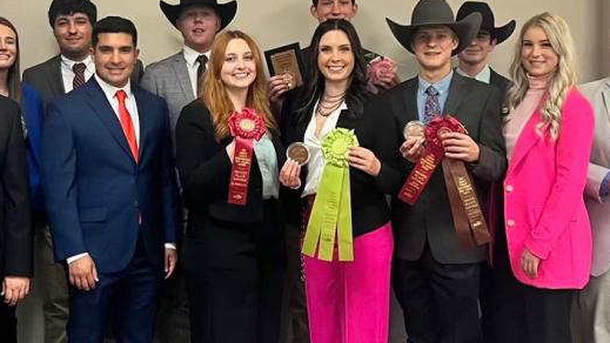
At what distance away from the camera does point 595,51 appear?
473cm

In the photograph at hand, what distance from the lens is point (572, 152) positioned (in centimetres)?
348

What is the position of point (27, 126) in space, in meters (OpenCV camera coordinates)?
(-1.05, -0.17, 3.86)

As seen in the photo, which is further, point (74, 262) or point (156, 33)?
point (156, 33)

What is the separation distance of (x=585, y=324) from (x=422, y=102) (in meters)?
1.12

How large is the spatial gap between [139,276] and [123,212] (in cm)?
27

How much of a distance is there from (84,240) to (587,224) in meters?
1.77

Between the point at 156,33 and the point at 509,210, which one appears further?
the point at 156,33

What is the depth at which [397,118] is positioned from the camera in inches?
142

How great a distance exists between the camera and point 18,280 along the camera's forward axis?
346 centimetres

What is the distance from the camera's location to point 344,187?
3427 millimetres

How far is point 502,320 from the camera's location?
3755mm

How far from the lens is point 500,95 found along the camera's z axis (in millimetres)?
3634

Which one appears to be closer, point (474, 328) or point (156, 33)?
point (474, 328)

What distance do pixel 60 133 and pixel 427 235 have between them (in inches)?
52.2

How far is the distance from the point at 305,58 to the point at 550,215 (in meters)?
1.17

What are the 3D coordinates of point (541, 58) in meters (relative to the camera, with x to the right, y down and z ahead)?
(0.82, -0.39, 3.54)

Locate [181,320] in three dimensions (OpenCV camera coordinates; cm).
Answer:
(-52, 63, 427)

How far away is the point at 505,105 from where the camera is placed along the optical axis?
3.64m

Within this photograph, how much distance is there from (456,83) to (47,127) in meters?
1.44

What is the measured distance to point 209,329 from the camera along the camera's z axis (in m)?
3.58
